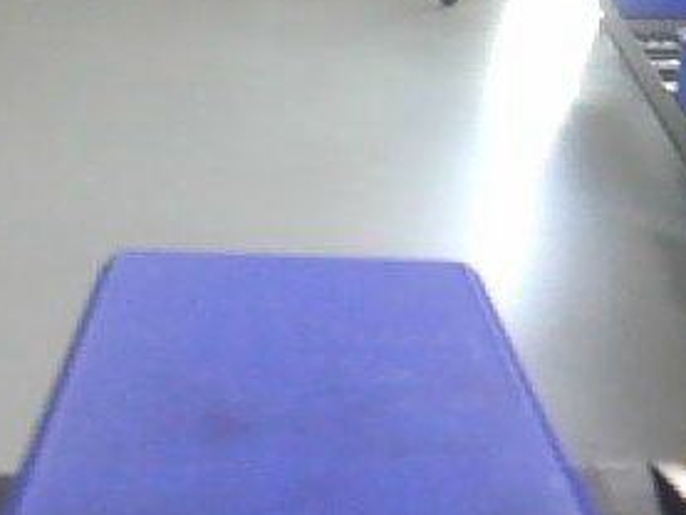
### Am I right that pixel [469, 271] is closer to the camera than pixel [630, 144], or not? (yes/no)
yes

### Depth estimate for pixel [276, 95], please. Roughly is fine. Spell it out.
two hundred eighty-three centimetres

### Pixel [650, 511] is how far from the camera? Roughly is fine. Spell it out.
ten centimetres

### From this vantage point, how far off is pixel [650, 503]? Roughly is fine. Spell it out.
ten centimetres

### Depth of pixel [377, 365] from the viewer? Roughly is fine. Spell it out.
ten centimetres

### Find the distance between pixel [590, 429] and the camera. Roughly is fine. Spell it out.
one hundred eighty-four centimetres

